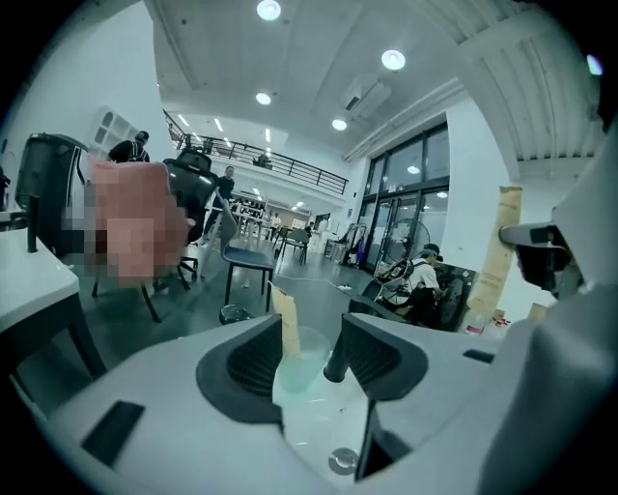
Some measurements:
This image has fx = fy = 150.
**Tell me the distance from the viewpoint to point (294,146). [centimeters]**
544.6 centimeters

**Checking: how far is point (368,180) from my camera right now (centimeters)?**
521.0 centimeters

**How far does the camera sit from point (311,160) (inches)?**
223.3 inches

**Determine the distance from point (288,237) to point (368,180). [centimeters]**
424.2 centimeters

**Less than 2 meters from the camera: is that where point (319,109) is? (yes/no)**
no

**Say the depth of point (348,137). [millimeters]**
5060 millimeters

